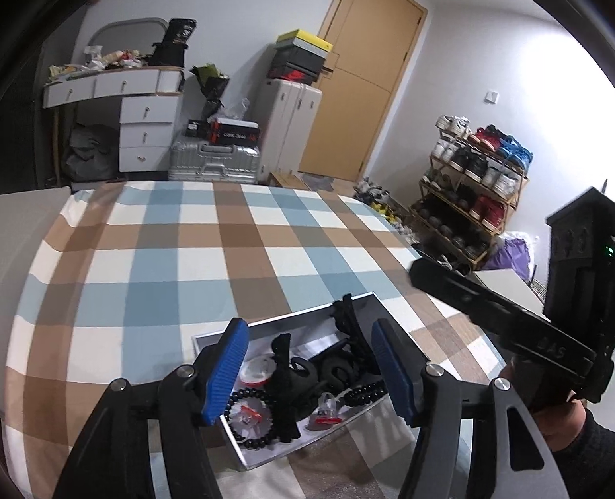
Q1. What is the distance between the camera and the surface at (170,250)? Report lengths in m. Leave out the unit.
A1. 0.294

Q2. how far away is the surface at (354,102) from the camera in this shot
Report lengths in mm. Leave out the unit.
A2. 1859

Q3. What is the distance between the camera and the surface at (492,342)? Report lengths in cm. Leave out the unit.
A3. 34.2

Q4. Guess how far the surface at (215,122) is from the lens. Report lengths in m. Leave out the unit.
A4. 1.018

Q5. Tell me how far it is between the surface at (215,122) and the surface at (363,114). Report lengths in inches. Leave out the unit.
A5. 57.8

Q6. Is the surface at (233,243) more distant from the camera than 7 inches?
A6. yes

